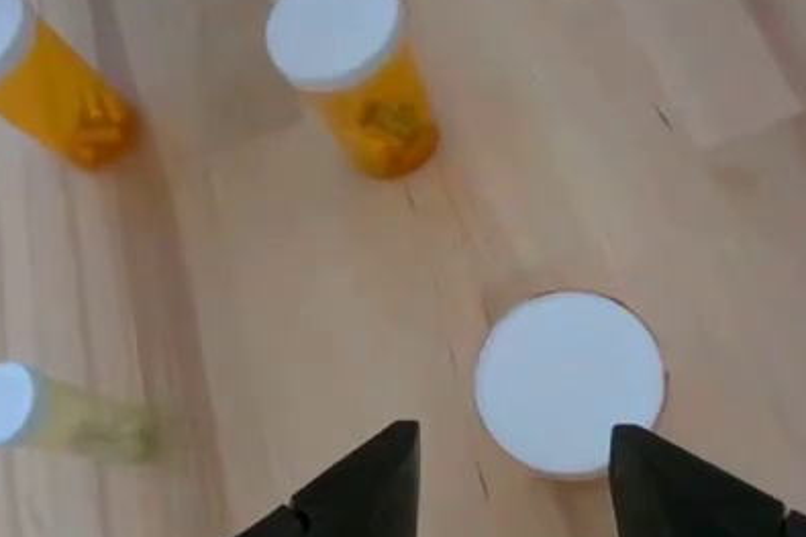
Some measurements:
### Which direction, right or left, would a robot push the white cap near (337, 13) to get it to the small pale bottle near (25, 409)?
left

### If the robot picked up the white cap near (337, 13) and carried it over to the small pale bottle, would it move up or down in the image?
down

